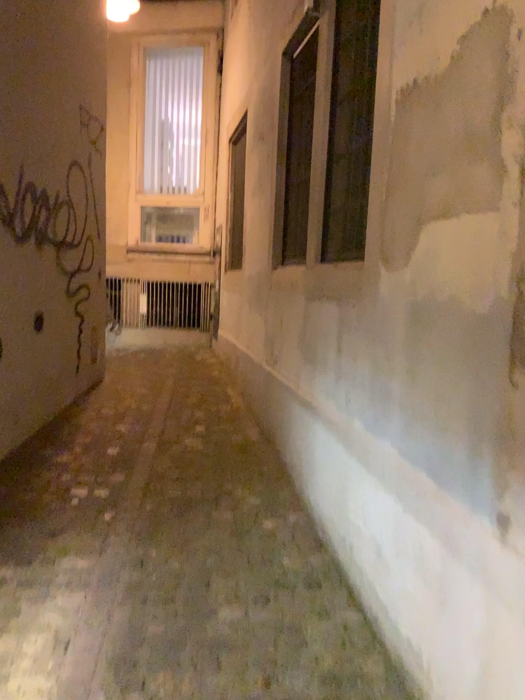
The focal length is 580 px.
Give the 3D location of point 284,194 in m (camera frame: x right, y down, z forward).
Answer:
(0.13, -0.87, 3.38)

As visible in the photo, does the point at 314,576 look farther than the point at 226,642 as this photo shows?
Yes

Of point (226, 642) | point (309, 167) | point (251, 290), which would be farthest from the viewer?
point (251, 290)

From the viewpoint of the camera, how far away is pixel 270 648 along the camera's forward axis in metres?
1.81

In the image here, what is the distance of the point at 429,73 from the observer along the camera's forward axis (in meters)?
1.61

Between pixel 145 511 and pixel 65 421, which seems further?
pixel 65 421

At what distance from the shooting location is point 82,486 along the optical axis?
9.25 feet

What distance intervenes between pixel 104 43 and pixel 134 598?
457 cm

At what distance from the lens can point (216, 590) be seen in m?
2.06

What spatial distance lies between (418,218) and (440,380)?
0.47 meters

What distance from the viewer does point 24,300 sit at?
10.8 ft

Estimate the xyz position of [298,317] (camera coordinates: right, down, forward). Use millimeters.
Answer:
(186, -128, 2947)

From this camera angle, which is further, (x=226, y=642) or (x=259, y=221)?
(x=259, y=221)

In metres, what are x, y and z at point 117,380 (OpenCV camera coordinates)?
(-1.23, 0.32, 4.95)

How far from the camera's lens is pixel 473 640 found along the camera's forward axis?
1315 mm

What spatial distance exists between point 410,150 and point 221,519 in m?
1.72

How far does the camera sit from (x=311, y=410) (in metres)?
2.62

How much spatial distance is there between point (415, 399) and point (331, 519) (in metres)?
0.90

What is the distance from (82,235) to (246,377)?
1.59 meters

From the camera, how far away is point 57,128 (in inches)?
145

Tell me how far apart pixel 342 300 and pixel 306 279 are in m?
0.54

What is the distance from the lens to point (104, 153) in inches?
197

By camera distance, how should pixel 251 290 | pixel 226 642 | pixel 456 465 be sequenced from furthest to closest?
1. pixel 251 290
2. pixel 226 642
3. pixel 456 465
